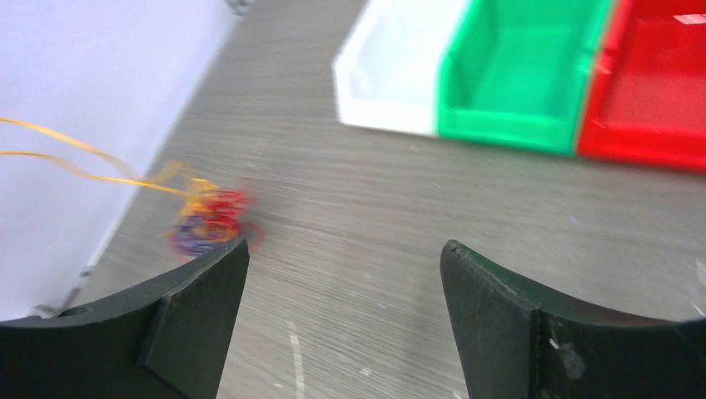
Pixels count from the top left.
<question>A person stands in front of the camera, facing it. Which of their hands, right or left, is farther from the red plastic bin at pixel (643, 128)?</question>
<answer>Right</answer>
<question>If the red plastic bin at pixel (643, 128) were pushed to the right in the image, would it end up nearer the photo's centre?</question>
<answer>No</answer>
